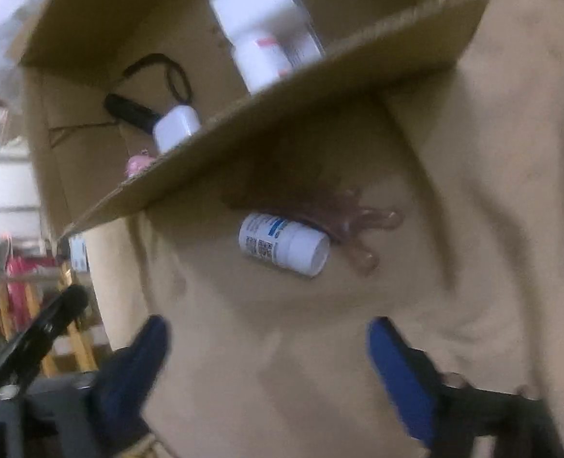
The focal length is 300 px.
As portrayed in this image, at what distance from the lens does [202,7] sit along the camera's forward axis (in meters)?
0.183

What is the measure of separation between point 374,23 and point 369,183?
0.097 metres

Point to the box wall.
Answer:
(272, 119)

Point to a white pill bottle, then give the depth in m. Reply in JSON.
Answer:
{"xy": [283, 243], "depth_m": 0.157}

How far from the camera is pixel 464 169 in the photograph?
0.394ft

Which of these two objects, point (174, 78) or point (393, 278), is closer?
point (393, 278)

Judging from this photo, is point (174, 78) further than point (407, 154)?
Yes

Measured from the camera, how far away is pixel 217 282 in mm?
206

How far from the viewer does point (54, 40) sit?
0.539ft

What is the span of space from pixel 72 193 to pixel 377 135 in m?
0.231

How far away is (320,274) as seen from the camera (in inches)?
6.48

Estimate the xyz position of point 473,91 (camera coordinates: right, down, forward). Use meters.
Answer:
(0.099, -0.071, 0.117)

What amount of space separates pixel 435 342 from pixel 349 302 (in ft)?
0.170

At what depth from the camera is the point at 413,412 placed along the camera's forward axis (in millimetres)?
68

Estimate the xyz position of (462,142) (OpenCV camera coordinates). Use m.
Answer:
(0.088, -0.043, 0.121)

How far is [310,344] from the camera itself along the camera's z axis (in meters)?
0.166

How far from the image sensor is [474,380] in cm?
11.3

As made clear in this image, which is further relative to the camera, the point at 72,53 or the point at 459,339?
the point at 72,53

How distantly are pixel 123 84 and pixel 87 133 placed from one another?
6.3 cm
